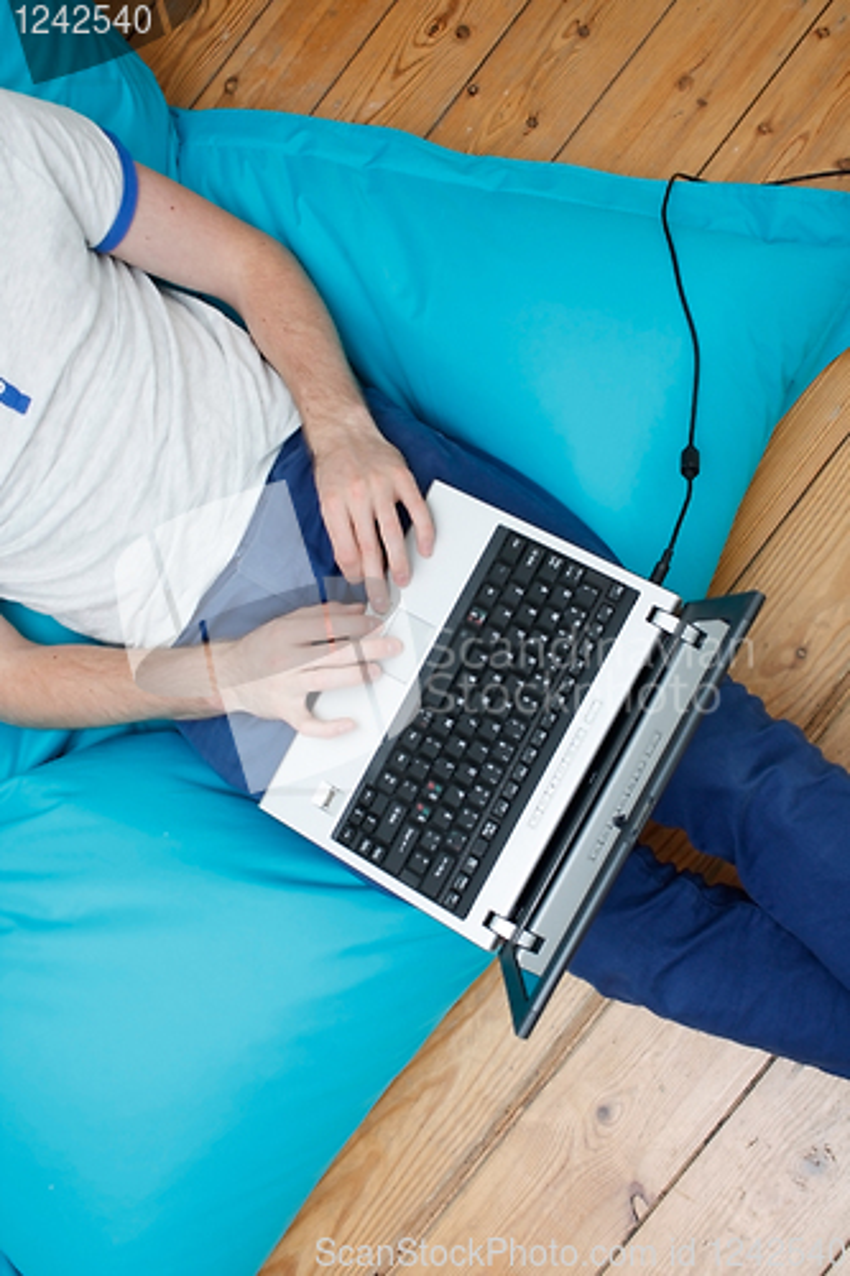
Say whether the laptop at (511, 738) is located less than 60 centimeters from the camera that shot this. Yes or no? no
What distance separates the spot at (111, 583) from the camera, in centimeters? approx. 116.8 centimeters
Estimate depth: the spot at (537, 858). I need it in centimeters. approx. 103.4 centimeters
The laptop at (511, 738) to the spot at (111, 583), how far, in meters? approx. 0.405 meters
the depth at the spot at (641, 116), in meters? approx. 1.415 meters
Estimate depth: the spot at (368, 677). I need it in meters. approx. 1.069 meters
